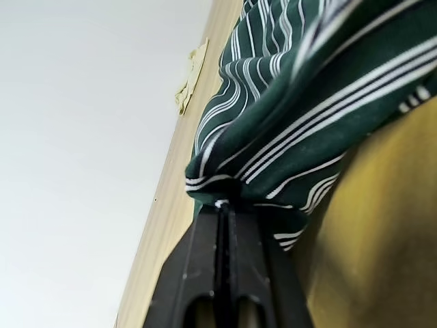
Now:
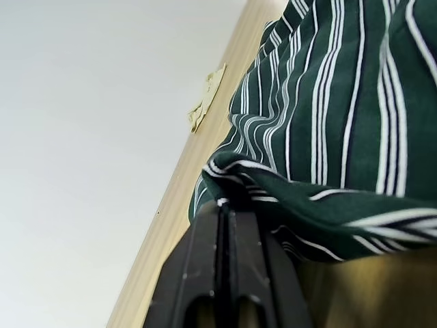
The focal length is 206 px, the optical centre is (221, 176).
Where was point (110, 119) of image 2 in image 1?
[87, 101]
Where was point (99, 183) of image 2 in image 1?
[85, 168]
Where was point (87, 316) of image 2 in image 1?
[92, 298]
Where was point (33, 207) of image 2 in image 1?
[20, 198]
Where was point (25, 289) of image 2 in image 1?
[26, 279]
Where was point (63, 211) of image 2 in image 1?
[52, 199]
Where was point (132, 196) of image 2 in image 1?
[121, 179]
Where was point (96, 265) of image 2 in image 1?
[94, 249]
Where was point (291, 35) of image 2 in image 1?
out of view
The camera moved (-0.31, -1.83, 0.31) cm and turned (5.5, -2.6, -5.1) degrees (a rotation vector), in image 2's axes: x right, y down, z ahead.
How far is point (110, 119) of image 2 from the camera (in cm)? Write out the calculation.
In image 1: (87, 101)
Lens distortion: small
With the camera's turn undone = (87, 101) rotated by (-5.5, 2.6, 5.1) degrees = (110, 114)
Shift in y = 114 - 119 = -5 px, too small to triangulate
Estimated depth ≈ 61.2 cm
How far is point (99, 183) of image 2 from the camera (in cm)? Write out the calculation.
In image 1: (85, 168)
Lens distortion: small
With the camera's turn undone = (85, 168) rotated by (-5.5, 2.6, 5.1) degrees = (99, 176)
Shift in y = 176 - 183 = -7 px, too small to triangulate
Estimated depth ≈ 59.6 cm
